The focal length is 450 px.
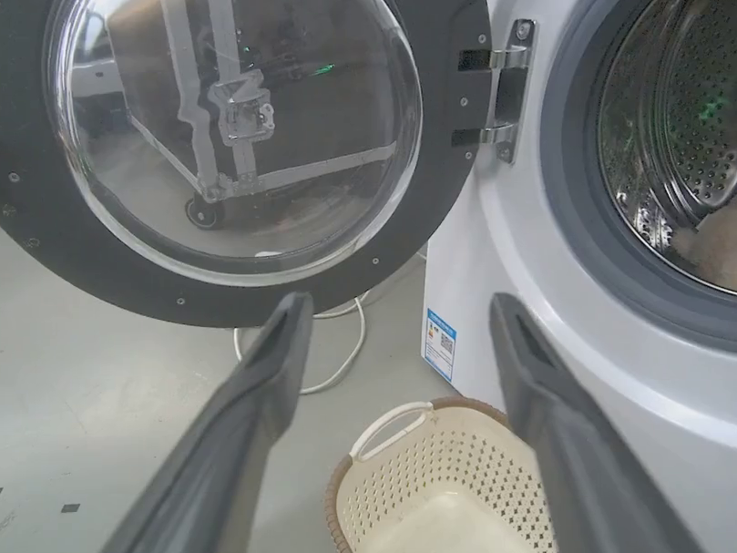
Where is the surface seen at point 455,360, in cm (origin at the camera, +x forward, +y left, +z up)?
(67.2, -13.1, -12.7)

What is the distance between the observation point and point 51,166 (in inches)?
14.17

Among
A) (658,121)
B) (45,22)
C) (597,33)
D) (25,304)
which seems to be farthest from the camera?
(25,304)

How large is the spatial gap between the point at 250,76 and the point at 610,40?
0.306 meters

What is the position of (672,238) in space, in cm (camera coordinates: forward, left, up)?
(60.7, -43.0, 5.4)

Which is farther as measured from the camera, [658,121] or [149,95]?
[658,121]

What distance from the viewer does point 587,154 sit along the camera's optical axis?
45.0cm

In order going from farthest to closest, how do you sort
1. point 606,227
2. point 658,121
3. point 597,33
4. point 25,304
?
point 25,304 → point 658,121 → point 606,227 → point 597,33

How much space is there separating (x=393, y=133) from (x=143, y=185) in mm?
207

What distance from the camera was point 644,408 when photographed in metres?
0.412

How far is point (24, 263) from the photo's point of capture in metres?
1.087

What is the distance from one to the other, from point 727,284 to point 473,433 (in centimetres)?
33.1

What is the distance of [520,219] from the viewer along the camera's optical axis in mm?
502

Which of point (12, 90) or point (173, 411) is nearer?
point (12, 90)

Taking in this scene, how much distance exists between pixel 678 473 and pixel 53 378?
3.032ft

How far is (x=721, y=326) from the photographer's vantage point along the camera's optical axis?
35.3 centimetres

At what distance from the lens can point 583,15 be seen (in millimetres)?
374

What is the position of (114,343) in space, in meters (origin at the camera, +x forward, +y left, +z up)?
(0.857, 0.482, -0.128)

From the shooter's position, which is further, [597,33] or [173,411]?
[173,411]

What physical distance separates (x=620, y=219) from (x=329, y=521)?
1.428 feet

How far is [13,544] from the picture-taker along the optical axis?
0.548 m

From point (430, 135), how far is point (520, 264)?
0.191m

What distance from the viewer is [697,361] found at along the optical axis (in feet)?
1.227
